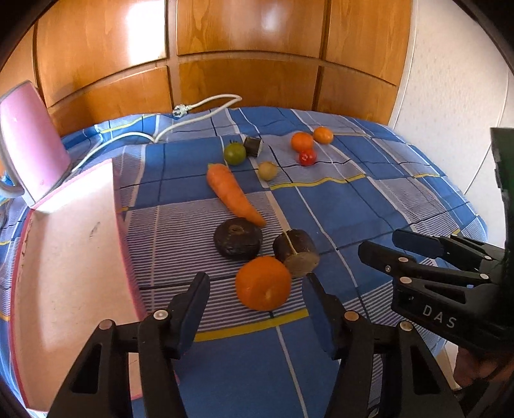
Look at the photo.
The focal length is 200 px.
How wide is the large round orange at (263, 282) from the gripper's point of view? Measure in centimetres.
3.9 cm
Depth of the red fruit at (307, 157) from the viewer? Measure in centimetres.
27.6 cm
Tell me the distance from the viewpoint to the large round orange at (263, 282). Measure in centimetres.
12.6 cm
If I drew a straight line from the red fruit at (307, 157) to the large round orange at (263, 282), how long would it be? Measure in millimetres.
217 mm
